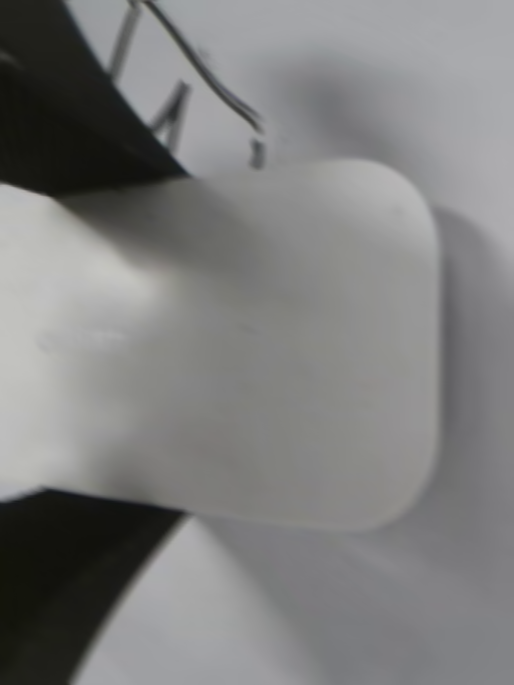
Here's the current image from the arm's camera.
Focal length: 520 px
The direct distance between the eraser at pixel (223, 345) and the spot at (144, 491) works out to 3cm.
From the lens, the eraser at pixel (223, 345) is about 9cm away.
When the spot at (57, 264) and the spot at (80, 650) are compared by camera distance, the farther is the spot at (57, 264).
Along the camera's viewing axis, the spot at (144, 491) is 10cm out.
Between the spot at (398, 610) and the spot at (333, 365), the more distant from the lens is the spot at (398, 610).
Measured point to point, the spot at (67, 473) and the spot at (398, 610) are 7cm apart.
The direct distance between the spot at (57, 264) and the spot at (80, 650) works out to 7cm.
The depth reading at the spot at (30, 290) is 11cm.
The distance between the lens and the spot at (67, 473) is 10cm.
